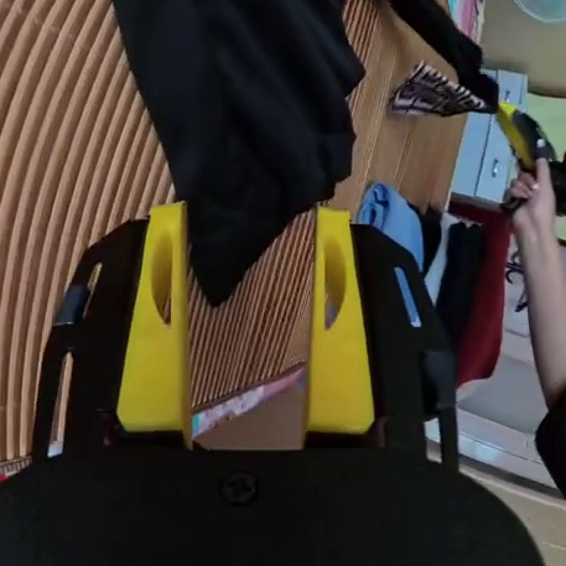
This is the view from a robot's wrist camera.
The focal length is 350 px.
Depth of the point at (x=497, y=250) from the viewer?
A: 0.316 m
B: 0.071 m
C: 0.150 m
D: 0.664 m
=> D
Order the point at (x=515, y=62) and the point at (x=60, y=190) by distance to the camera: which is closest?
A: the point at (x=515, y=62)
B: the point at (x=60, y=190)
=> B
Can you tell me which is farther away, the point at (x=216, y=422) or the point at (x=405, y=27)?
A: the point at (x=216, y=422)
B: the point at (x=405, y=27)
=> B
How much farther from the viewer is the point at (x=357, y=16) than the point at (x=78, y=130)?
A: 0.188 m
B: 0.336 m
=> A
